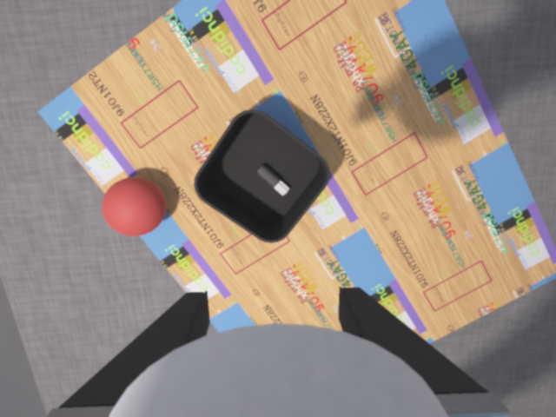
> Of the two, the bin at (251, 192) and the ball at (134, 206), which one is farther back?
bin
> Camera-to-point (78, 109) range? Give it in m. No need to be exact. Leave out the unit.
0.38
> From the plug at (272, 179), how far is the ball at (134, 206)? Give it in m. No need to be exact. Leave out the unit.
0.15
